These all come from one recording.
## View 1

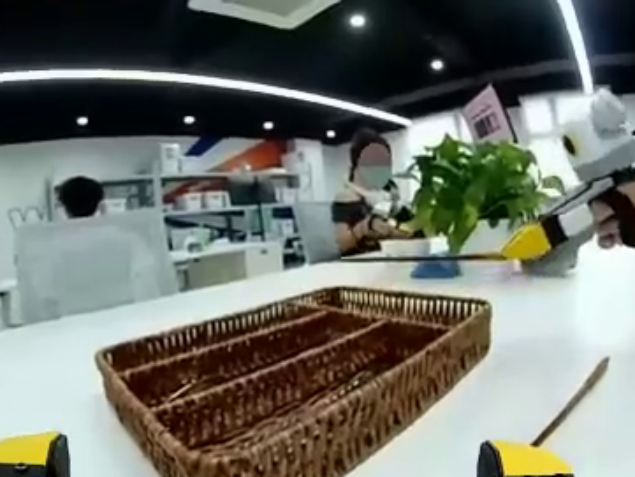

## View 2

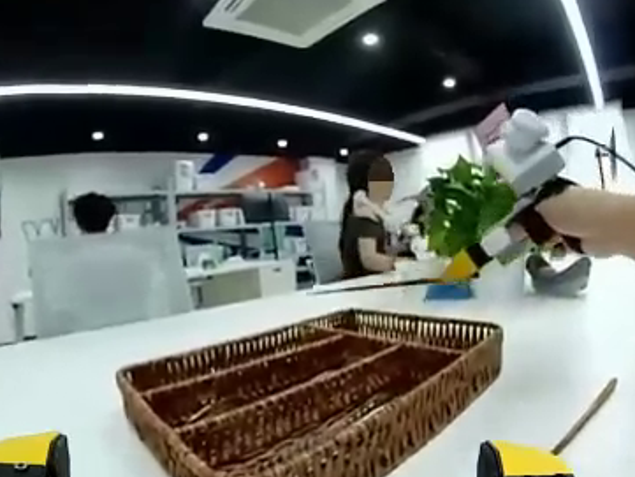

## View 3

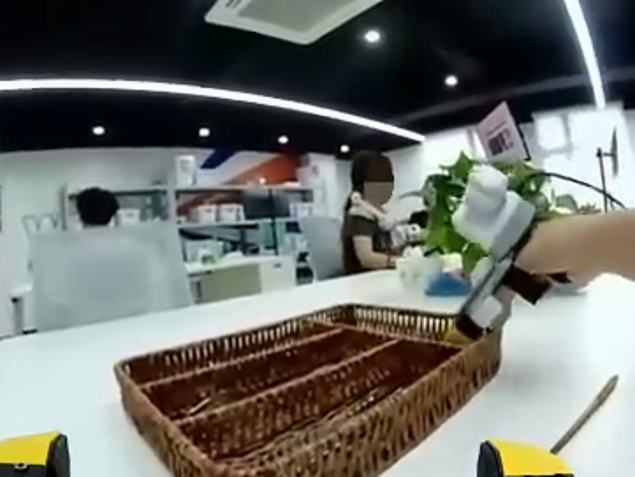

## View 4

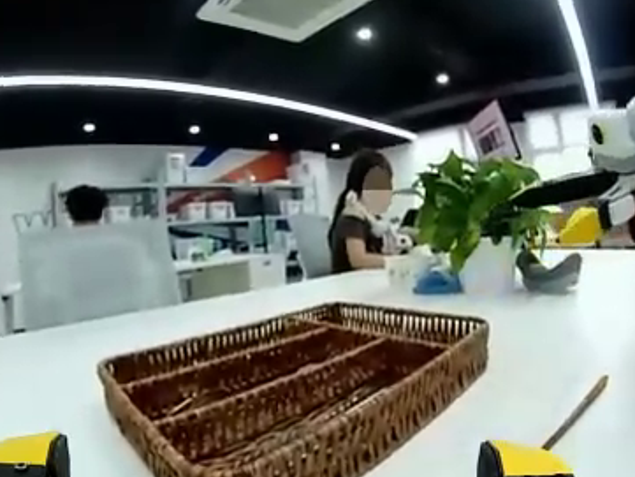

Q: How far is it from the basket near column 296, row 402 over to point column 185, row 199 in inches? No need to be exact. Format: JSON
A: {"value_in": 192}
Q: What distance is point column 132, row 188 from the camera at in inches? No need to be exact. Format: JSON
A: {"value_in": 175}
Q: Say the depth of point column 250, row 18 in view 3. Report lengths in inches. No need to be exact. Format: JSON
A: {"value_in": 94}
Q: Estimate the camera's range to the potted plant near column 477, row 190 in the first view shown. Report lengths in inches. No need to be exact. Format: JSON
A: {"value_in": 28}
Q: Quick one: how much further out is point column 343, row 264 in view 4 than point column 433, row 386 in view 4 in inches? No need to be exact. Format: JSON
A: {"value_in": 58}
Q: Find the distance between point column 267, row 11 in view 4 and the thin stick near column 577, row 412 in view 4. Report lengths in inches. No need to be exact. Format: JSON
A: {"value_in": 112}
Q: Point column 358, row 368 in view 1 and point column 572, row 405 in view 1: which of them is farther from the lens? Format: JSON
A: {"value": "point column 358, row 368 in view 1"}
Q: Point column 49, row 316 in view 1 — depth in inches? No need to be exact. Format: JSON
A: {"value_in": 30}
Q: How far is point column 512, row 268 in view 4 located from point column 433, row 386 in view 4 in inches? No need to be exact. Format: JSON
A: {"value_in": 23}
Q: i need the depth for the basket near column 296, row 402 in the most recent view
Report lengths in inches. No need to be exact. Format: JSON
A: {"value_in": 11}
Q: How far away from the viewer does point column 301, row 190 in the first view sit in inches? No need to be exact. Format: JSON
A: {"value_in": 219}
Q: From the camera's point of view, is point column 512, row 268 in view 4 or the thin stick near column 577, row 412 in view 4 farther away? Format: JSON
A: {"value": "point column 512, row 268 in view 4"}
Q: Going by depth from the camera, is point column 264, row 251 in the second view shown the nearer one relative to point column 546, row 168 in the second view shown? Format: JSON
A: {"value": false}
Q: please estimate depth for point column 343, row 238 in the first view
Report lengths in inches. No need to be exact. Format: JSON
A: {"value_in": 73}
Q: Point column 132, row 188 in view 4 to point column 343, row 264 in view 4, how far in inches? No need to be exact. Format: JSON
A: {"value_in": 150}
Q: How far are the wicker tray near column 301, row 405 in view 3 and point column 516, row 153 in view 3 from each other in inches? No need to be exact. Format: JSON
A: {"value_in": 79}
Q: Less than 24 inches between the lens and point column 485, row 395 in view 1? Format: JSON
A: {"value": true}
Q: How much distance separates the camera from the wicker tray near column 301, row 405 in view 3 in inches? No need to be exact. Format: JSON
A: {"value_in": 11}
